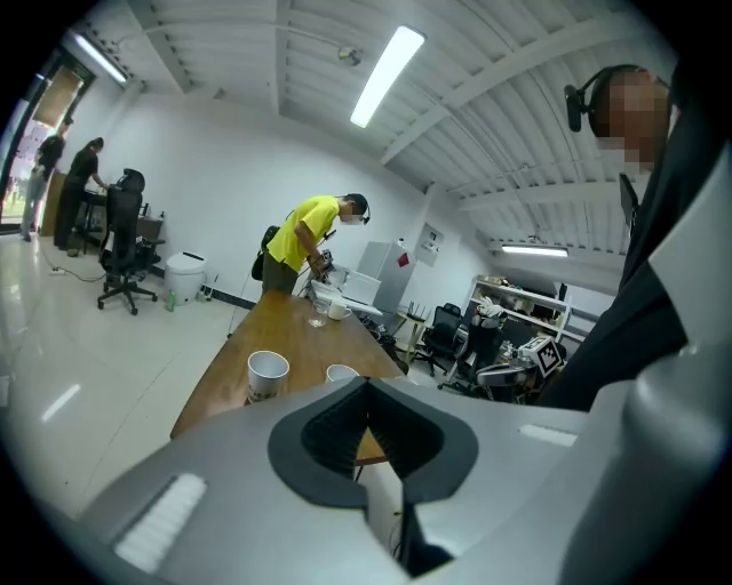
Which has more distance from the camera: the surface at 283,369 or the surface at 219,277? Answer in a sentence.

Comparing how far the surface at 219,277 and the surface at 283,369 are from the camera, the farther is the surface at 219,277.

Estimate the distance from the camera to the surface at 416,326. (Unit: m) Round it. Answer in a sentence.

The z-distance from the camera to the surface at 416,326 is 2.4 m.

Please report how much more distance separates the camera from the surface at 480,193 than from the surface at 207,247. (Unit: m) Round it. Answer in a sentence.

The difference in camera distance, the surface at 480,193 minus the surface at 207,247, is 0.5 m.

Could you estimate how far the surface at 450,182 is from the camera (m)? Round it. Answer in a sentence.

The z-distance from the camera to the surface at 450,182 is 2.3 m.

Distance of the surface at 436,158 from camera < 3 m? True or false?

true

I'm wondering how far the surface at 207,247 is from the surface at 416,326. (Unit: m) Round it. Answer in a sentence.

The vector from the surface at 416,326 to the surface at 207,247 has a length of 3.0 m.

Please determine how far apart the surface at 219,277 and the surface at 450,182 are. (Unit: m) Round it. Answer in a sentence.

The real-world distance between the surface at 219,277 and the surface at 450,182 is approximately 3.7 m.

